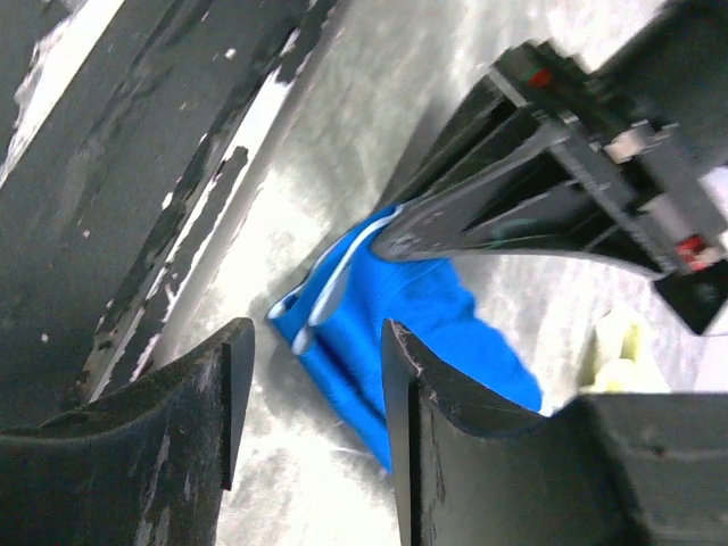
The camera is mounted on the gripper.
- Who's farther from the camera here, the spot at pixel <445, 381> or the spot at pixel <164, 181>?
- the spot at pixel <164, 181>
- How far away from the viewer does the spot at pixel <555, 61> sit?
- approx. 18.0 cm
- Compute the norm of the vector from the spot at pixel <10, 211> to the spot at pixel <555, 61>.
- approx. 18.2 cm
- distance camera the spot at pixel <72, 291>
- approx. 13.8 cm
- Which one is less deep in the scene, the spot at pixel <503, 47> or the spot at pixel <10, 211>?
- the spot at pixel <10, 211>
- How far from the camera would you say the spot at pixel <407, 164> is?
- approx. 23.2 cm
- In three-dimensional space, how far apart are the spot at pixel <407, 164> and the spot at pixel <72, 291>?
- approx. 15.2 cm
